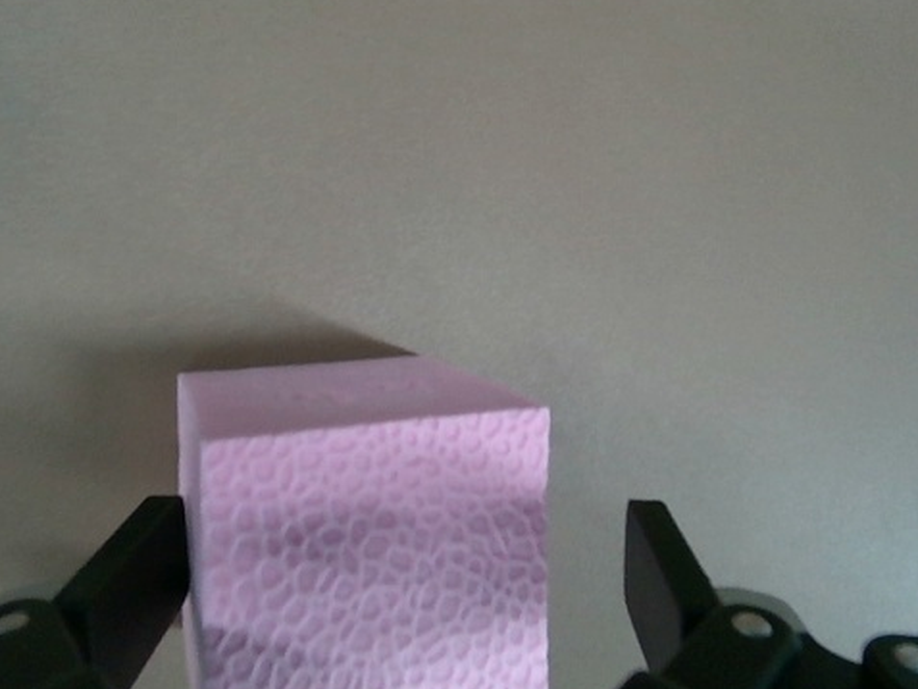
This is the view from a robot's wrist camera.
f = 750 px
Can you tell me how I should move the hand, sideways, vertically and forward or back, to get to the pink block?
Left: 0.4 cm, up: 2.8 cm and back: 4.1 cm
